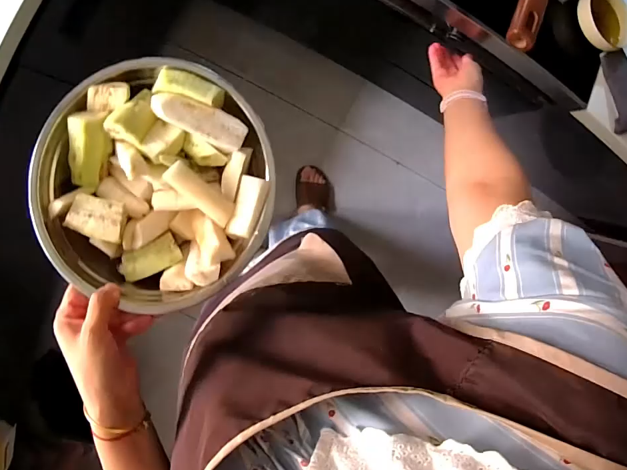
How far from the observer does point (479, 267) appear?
0.29 m

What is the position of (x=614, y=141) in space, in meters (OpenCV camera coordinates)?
(0.542, -0.153, 0.580)

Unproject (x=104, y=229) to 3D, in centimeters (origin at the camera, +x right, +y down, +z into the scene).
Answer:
(-18.5, -0.1, 33.0)

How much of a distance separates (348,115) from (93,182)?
100.2 cm

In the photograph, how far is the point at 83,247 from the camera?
376mm

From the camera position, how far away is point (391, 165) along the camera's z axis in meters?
1.29

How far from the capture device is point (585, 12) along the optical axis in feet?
1.57

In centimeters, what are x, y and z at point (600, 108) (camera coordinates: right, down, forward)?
(49.3, -20.6, 55.6)

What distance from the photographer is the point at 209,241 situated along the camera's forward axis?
0.36 m

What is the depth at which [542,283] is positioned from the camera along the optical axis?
230 mm

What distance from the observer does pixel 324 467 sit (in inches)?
8.61

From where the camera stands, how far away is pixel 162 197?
1.202 feet

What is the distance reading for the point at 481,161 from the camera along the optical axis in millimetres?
386

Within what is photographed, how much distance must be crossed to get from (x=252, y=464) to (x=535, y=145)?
1488 millimetres

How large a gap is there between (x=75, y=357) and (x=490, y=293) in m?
0.33
